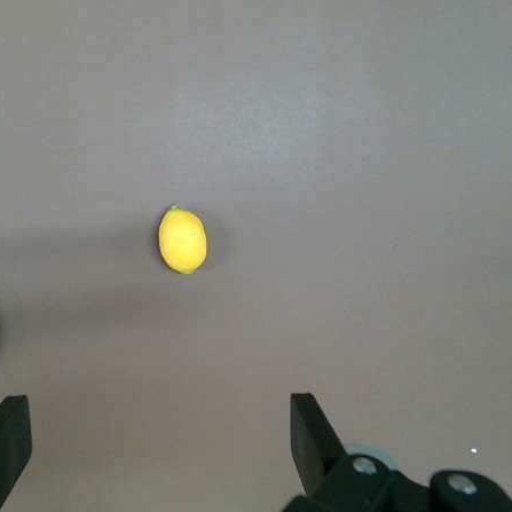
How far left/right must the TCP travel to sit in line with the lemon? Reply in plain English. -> For the lemon: 0.2in to the right.
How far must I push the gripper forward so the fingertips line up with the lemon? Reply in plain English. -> About 15.6in along the axis.
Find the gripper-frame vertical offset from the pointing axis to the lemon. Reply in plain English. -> 0.2in up in the tool frame.
